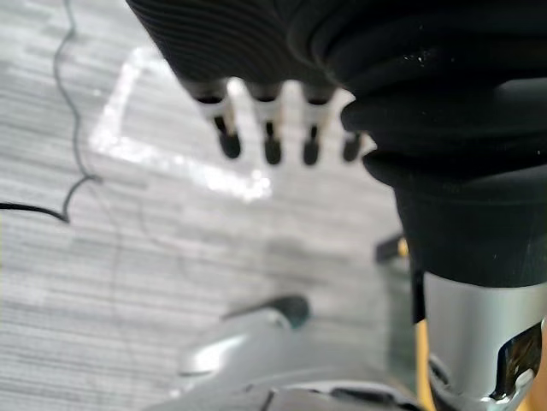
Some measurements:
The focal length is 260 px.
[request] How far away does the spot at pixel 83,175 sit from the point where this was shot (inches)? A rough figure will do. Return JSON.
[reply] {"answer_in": 20}
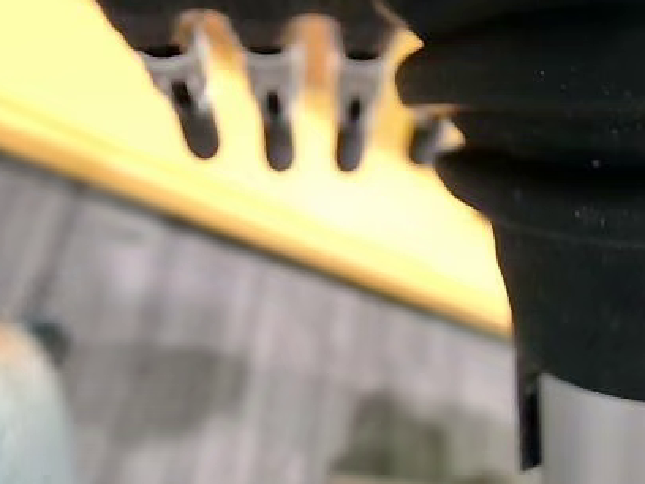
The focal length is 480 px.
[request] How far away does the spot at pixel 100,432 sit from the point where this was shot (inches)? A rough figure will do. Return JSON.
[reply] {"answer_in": 18}
